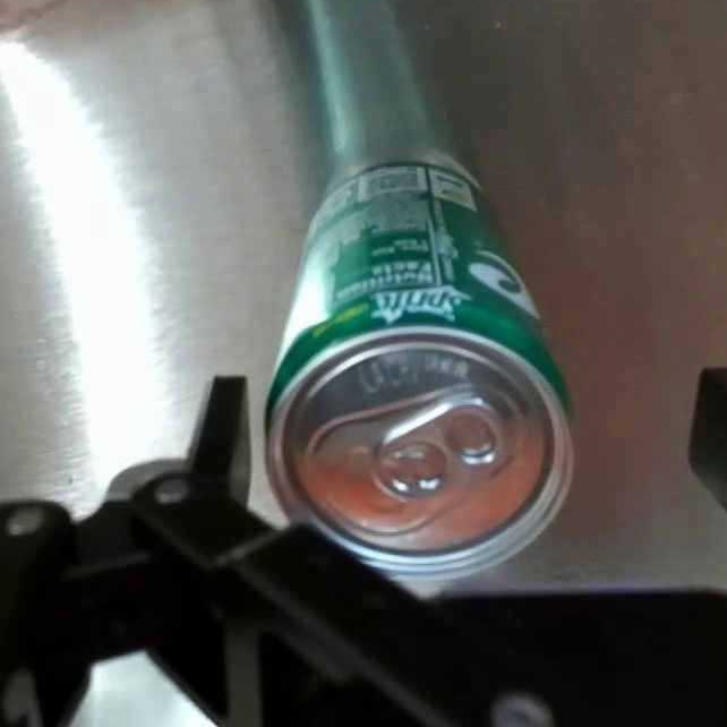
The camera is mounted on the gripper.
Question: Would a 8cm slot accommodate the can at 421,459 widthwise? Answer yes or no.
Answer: yes

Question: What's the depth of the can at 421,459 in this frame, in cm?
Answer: 14.1cm

